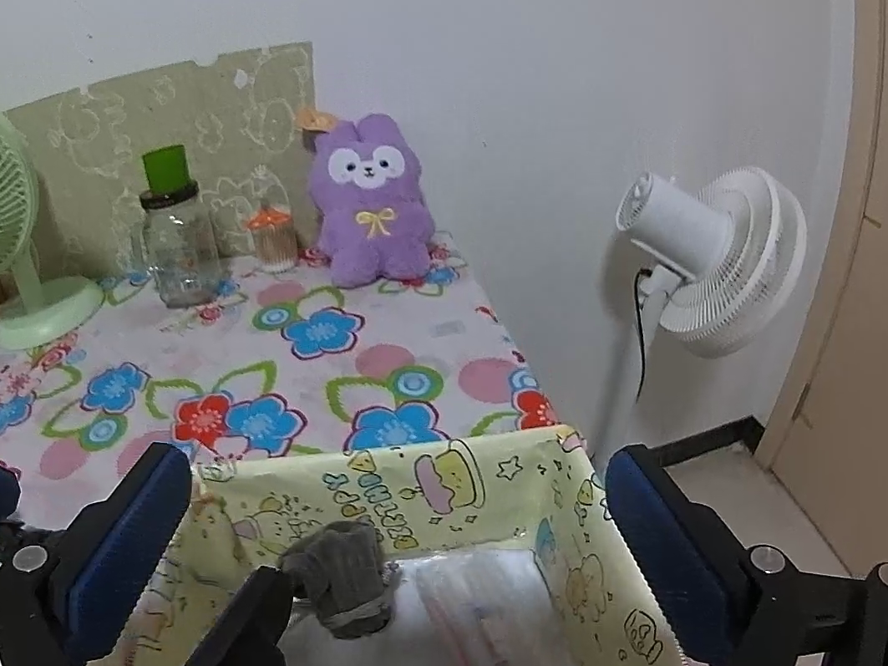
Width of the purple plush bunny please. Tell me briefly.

Probably around 5.1 inches.

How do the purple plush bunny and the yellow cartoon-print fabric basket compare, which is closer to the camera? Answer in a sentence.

The yellow cartoon-print fabric basket is closest.

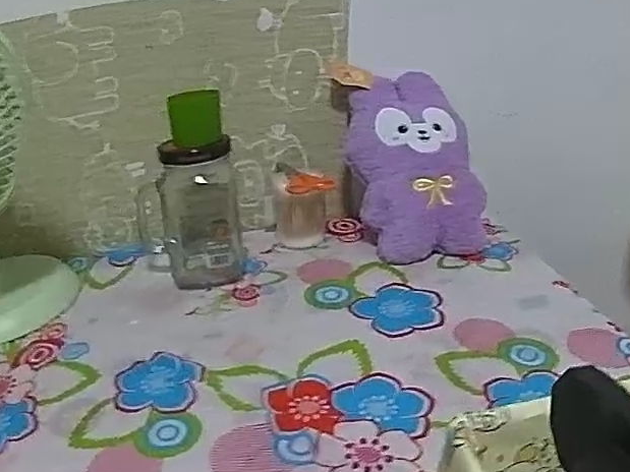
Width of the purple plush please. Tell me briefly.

Probably around 4.6 inches.

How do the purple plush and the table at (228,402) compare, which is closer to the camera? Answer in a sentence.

The table is closest.

